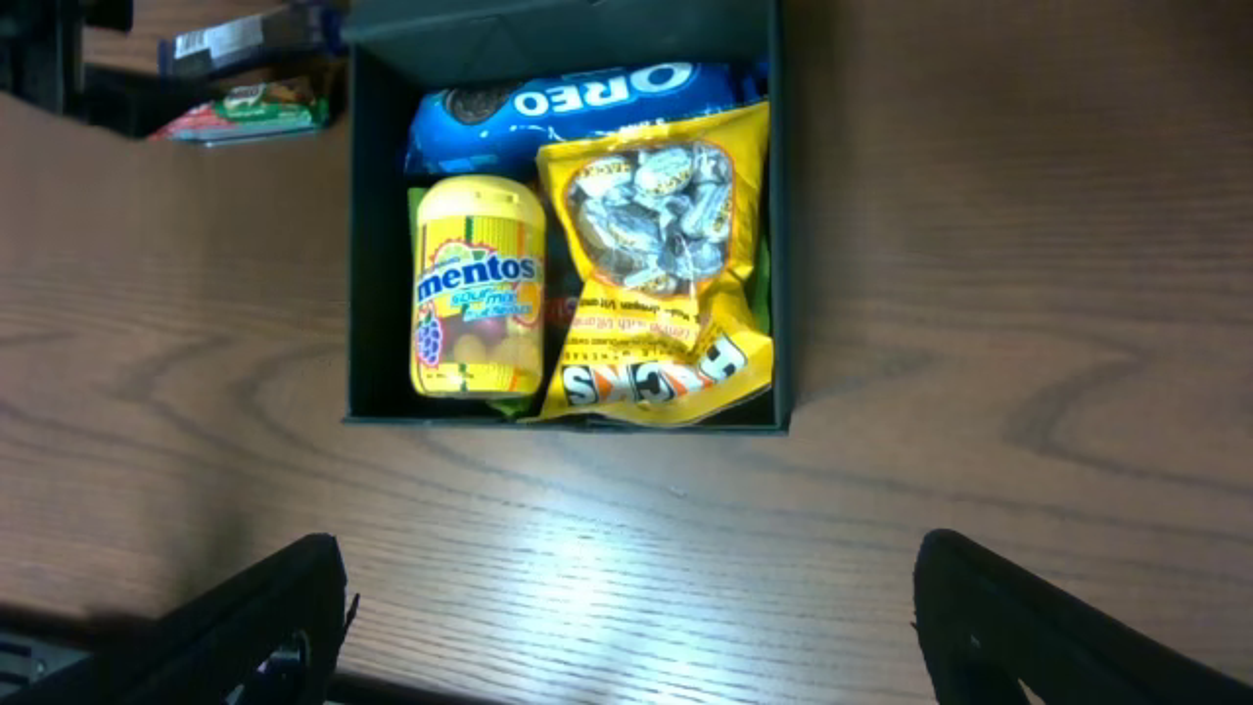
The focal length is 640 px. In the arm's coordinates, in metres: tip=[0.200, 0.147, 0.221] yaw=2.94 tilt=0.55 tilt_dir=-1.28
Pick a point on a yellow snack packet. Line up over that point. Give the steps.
Yellow snack packet: at (654, 187)
Going straight down, the gripper lands at: (751, 442)
Offset right in the image ≈ -0.037 m
Offset up in the image ≈ 0.114 m
Image right, in the arm's axes = (cos(yaw), sin(yaw)) = (cos(2.94), sin(2.94)) = (-0.980, 0.200)
Image up, in the arm's axes = (-sin(yaw), cos(yaw)) = (-0.200, -0.980)
Move = offset right × image right + offset up × image up = -0.037 × (-0.980, 0.200) + 0.114 × (-0.200, -0.980) = (0.013, -0.119) m
Target = tip + move = (0.200, 0.147) + (0.013, -0.119) = (0.213, 0.028) m
Distance to move = √(0.013² + (-0.119)²) = 0.120 m
Lined up before the move (within 0.02 m)? 0.120 ≥ 0.02, so no
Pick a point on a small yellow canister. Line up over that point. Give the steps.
Small yellow canister: at (476, 361)
Going straight down, the gripper lands at: (751, 442)
Offset right in the image ≈ -0.100 m
Offset up in the image ≈ 0.037 m
Image right, in the arm's axes = (cos(yaw), sin(yaw)) = (cos(2.94), sin(2.94)) = (-0.980, 0.200)
Image up, in the arm's axes = (-sin(yaw), cos(yaw)) = (-0.200, -0.980)
Move = offset right × image right + offset up × image up = -0.100 × (-0.980, 0.200) + 0.037 × (-0.200, -0.980) = (0.091, -0.056) m
Target = tip + move = (0.200, 0.147) + (0.091, -0.056) = (0.291, 0.091) m
Distance to move = √(0.091² + (-0.056)²) = 0.107 m
Lined up before the move (within 0.02 m)? 0.107 ≥ 0.02, so no
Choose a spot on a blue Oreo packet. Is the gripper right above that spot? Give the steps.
Blue Oreo packet: at (480, 130)
Going straight down, the gripper lands at: (751, 442)
Offset right in the image ≈ -0.128 m
Offset up in the image ≈ 0.153 m
Image right, in the arm's axes = (cos(yaw), sin(yaw)) = (cos(2.94), sin(2.94)) = (-0.980, 0.200)
Image up, in the arm's axes = (-sin(yaw), cos(yaw)) = (-0.200, -0.980)
Move = offset right × image right + offset up × image up = -0.128 × (-0.980, 0.200) + 0.153 × (-0.200, -0.980) = (0.095, -0.176) m
Target = tip + move = (0.200, 0.147) + (0.095, -0.176) = (0.295, -0.029) m
Distance to move = √(0.095² + (-0.176)²) = 0.200 m
Lined up (within 0.02 m)? 0.200 ≥ 0.02, so no
